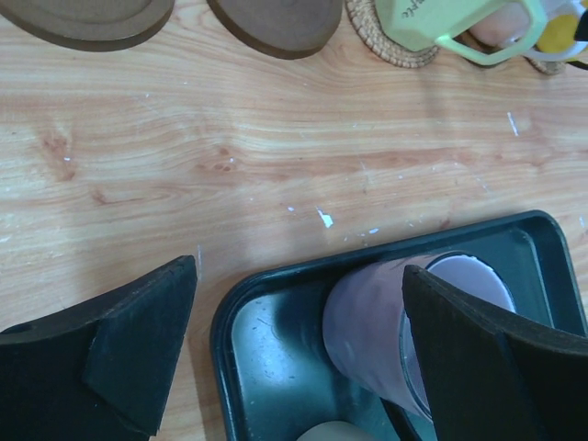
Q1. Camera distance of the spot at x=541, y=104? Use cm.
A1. ~39.9 cm

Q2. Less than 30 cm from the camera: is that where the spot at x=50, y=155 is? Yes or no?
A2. yes

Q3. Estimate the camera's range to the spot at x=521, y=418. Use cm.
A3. ~6.9 cm

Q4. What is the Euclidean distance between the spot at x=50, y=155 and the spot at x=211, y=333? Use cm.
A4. ~12.9 cm

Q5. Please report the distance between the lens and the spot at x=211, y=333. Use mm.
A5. ~194 mm

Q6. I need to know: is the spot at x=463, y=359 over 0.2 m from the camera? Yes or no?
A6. no

